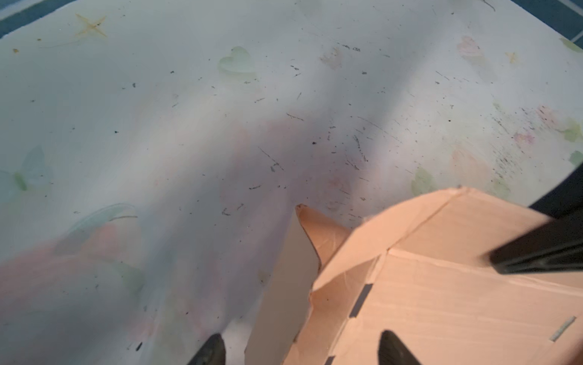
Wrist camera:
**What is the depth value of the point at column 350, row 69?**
28.7cm

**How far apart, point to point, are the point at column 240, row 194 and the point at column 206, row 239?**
4.2cm

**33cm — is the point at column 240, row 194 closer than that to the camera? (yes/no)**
Yes

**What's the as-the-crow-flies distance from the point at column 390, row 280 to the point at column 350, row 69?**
23.9cm

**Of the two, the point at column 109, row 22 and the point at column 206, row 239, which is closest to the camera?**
The point at column 206, row 239

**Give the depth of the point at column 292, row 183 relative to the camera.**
22.4cm

